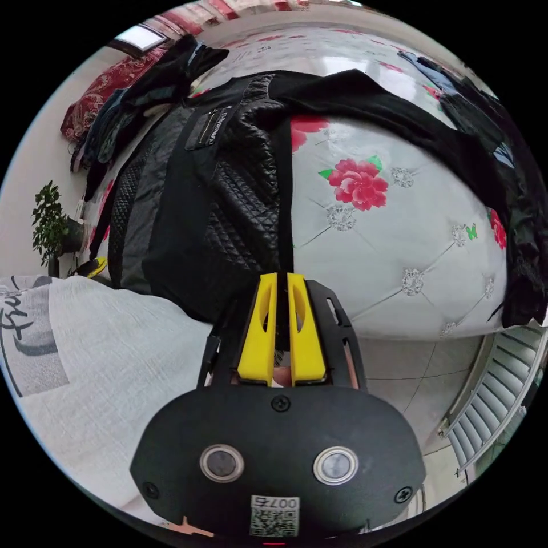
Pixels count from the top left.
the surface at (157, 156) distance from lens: 26.8 cm
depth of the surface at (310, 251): 19.4 cm
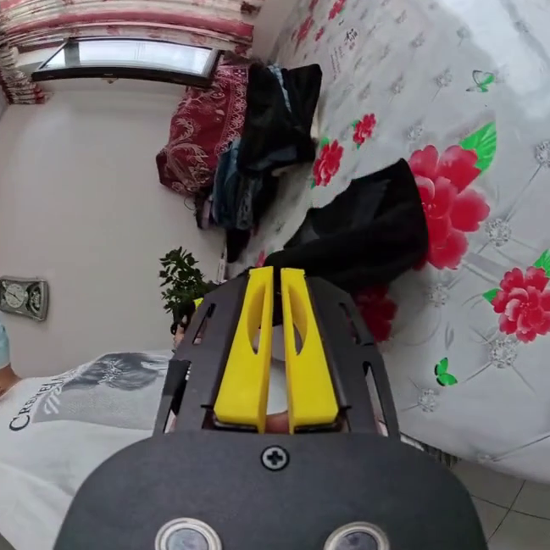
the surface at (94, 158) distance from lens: 145.0 cm
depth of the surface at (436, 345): 27.6 cm
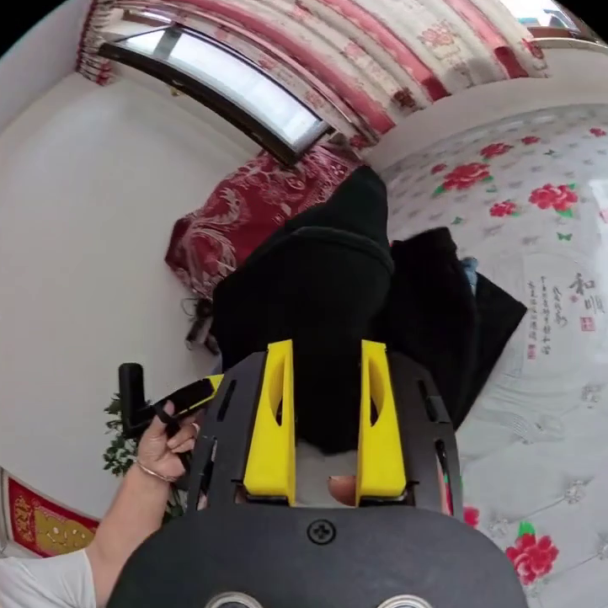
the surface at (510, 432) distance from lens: 23.0 cm
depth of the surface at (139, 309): 109.4 cm
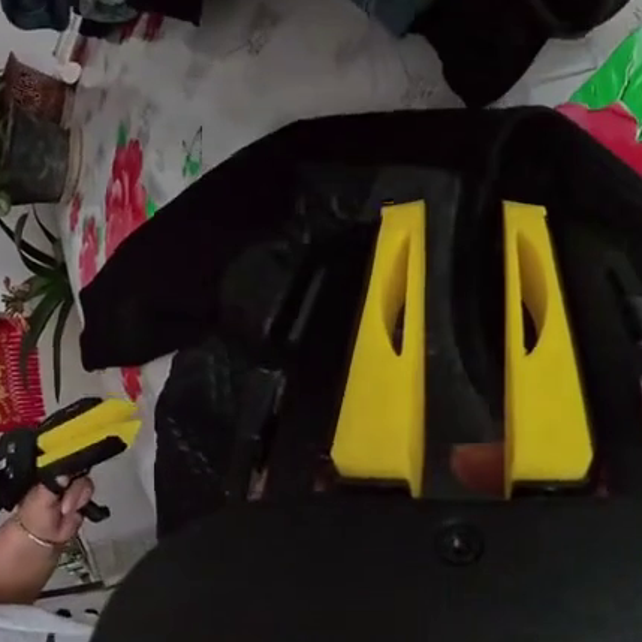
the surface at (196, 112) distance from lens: 44.9 cm
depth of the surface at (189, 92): 46.2 cm
